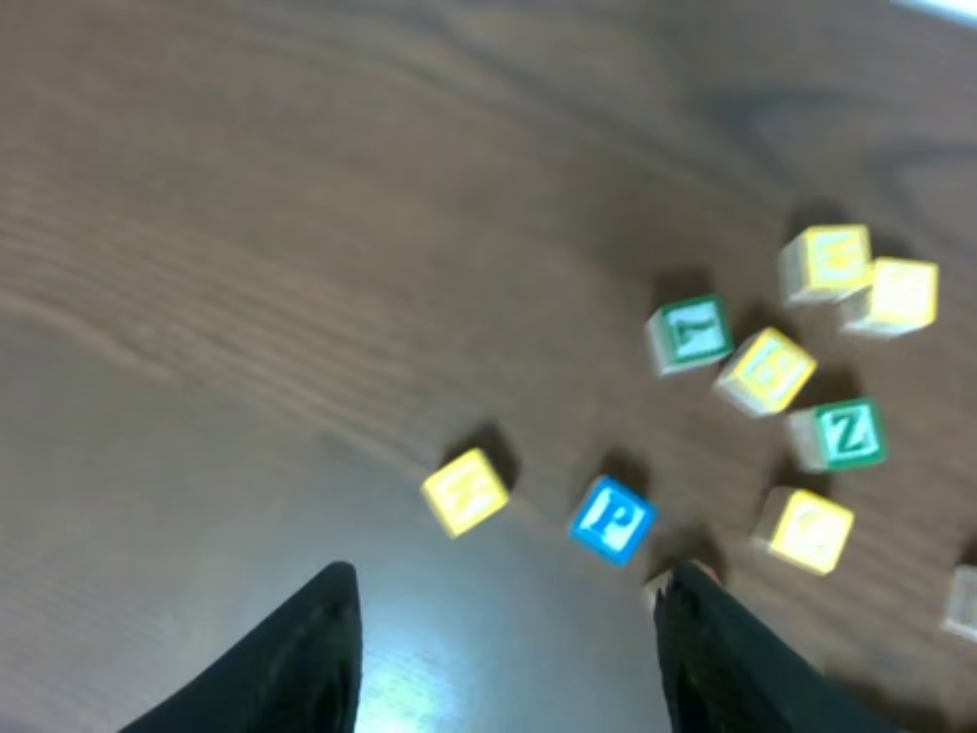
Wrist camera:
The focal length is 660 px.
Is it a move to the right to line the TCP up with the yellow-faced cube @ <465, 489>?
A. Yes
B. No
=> B
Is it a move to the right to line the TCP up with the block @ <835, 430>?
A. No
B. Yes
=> B
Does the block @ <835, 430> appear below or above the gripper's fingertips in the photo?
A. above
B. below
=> A
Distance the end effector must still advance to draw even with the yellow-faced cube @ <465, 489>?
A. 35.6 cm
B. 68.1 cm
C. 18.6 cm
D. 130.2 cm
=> C
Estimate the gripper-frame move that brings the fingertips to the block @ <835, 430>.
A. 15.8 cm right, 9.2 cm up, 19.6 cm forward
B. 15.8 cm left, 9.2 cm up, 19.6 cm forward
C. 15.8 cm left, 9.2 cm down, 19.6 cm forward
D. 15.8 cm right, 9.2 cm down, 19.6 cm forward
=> D
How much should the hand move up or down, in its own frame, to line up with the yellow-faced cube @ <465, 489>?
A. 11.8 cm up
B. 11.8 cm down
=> B
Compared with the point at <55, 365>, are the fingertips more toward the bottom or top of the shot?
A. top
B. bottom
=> B
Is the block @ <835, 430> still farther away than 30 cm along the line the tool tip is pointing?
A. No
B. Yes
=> A
